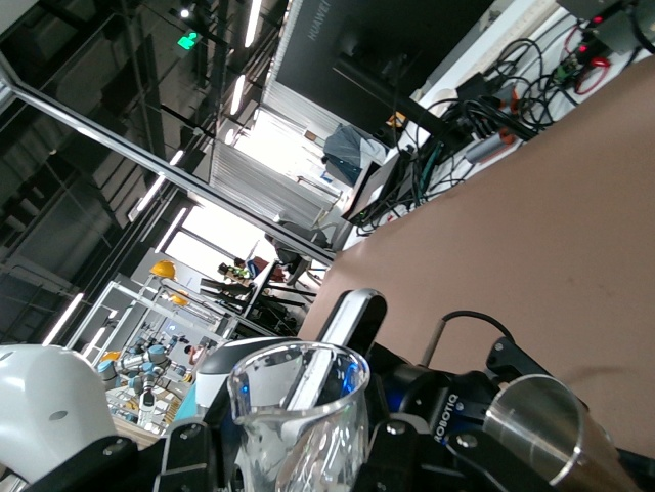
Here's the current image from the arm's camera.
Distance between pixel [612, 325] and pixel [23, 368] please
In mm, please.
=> The distance is about 540 millimeters.
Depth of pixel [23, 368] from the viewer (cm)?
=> 38 centimeters or so.
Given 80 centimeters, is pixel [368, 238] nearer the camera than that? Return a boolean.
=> False
